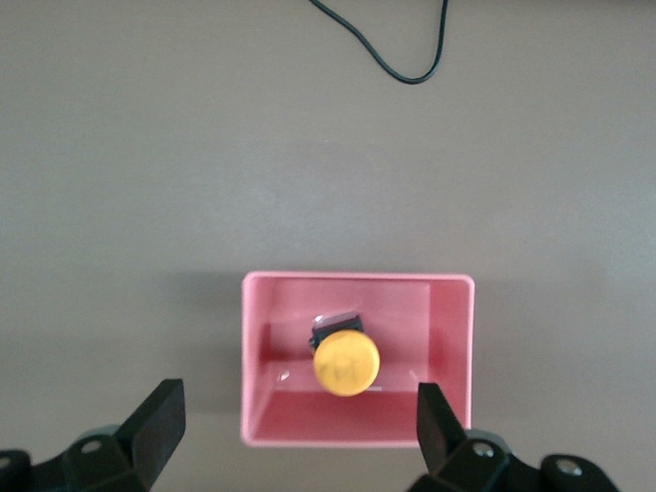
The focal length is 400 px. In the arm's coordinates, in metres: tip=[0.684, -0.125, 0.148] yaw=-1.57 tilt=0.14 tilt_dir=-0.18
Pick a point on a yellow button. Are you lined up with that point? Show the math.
Yellow button: pixel (346, 358)
Spot straight below the gripper: (309, 338)
Offset right in the image ≈ 0.022 m
Offset up in the image ≈ -0.004 m
Image right, in the arm's axes = (cos(yaw), sin(yaw)) = (cos(-1.57), sin(-1.57)) = (0.001, -1.000)
Image up, in the arm's axes = (-sin(yaw), cos(yaw)) = (1.000, 0.001)
Move = offset right × image right + offset up × image up = 0.022 × (0.001, -1.000) + (-0.004) × (1.000, 0.001) = (-0.004, -0.022) m
Target = tip + move = (0.684, -0.125) + (-0.004, -0.022) = (0.680, -0.147) m
Length of the move = √((-0.004)² + (-0.022)²) = 0.022 m
Lined up (within 0.02 m)? 0.022 ≥ 0.02, so no
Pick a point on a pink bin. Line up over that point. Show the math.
Pink bin: pixel (417, 317)
Spot straight below the gripper: (309, 338)
Offset right in the image ≈ 0.085 m
Offset up in the image ≈ 0.007 m
Image right, in the arm's axes = (cos(yaw), sin(yaw)) = (cos(-1.57), sin(-1.57)) = (0.001, -1.000)
Image up, in the arm's axes = (-sin(yaw), cos(yaw)) = (1.000, 0.001)
Move = offset right × image right + offset up × image up = 0.085 × (0.001, -1.000) + 0.007 × (1.000, 0.001) = (0.007, -0.085) m
Target = tip + move = (0.684, -0.125) + (0.007, -0.085) = (0.691, -0.210) m
Length of the move = √(0.007² + (-0.085)²) = 0.085 m
Lined up already (within 0.02 m)? 0.085 ≥ 0.02, so no
